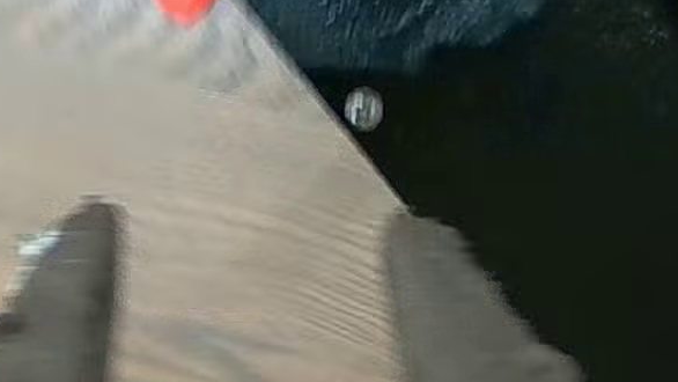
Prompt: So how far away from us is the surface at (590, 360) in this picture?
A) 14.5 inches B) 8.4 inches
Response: B

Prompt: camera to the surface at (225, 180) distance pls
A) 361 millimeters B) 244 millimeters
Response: A

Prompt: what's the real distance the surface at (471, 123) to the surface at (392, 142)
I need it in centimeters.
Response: 1.8 centimeters

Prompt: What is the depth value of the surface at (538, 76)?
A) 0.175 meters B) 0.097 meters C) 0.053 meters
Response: A

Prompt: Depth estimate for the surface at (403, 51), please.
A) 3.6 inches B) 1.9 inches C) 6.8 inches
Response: C

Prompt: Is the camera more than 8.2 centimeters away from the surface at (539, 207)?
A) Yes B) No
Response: A

